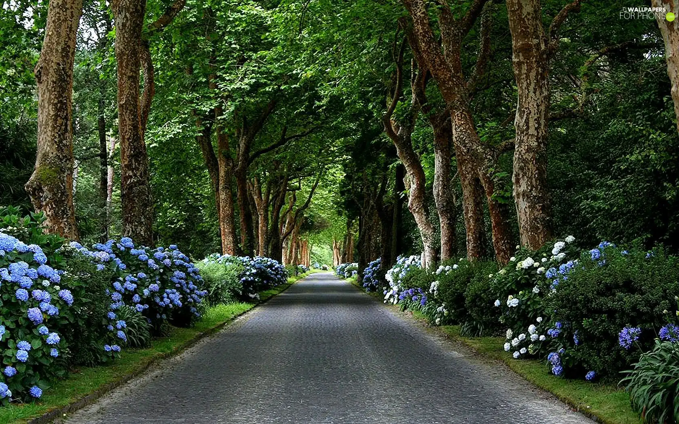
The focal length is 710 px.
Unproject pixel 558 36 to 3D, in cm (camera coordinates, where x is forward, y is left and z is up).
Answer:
(1331, -413, 330)

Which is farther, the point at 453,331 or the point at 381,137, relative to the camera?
the point at 381,137

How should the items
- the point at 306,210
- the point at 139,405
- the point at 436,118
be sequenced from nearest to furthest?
the point at 139,405 < the point at 436,118 < the point at 306,210

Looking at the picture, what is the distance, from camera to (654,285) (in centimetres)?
777

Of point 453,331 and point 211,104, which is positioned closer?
point 453,331

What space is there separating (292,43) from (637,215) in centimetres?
1208

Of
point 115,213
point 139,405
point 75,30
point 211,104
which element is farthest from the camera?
point 115,213

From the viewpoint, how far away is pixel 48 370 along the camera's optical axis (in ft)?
24.8

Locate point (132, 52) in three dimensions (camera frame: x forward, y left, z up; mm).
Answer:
(14086, 4122, 3187)

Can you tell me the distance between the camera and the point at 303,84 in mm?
26766

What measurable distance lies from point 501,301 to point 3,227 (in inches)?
295

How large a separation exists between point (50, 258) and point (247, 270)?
18302 mm

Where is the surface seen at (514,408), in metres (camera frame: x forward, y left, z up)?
(7.44, -1.84, -2.07)

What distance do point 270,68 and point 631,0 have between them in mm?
12201

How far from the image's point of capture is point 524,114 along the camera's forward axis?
12.1 metres

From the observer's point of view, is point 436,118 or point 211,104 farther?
point 211,104

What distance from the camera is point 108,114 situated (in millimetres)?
25812

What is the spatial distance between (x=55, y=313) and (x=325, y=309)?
646 inches

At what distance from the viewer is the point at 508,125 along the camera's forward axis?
18.4m

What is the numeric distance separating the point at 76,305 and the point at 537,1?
29.0ft

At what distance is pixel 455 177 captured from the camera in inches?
861

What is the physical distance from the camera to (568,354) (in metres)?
8.70

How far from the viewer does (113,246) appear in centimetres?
1196
